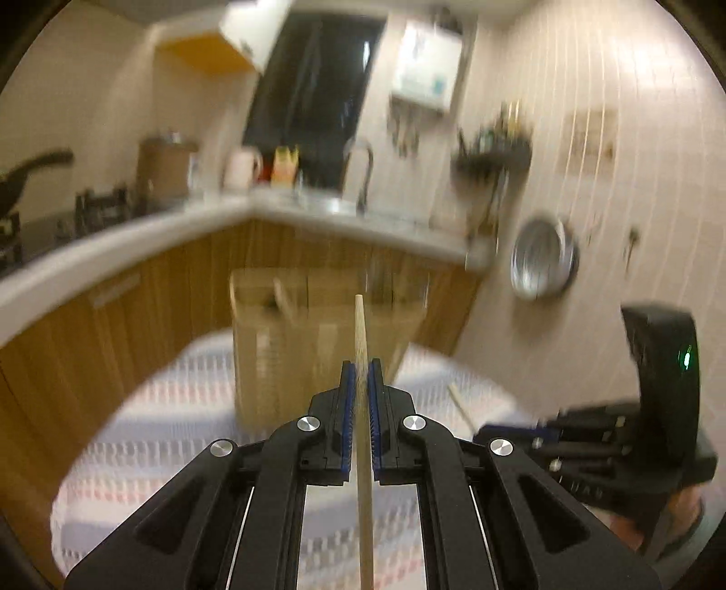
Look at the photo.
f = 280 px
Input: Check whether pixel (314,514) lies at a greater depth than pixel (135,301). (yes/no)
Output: no
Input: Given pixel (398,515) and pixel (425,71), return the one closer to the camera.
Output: pixel (398,515)
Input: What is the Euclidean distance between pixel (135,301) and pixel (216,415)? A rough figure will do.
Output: roughly 41 centimetres
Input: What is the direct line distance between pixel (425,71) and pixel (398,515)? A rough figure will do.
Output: roughly 174 centimetres
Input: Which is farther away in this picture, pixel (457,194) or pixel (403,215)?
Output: pixel (403,215)
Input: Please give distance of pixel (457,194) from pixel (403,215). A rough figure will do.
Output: roughly 35 centimetres
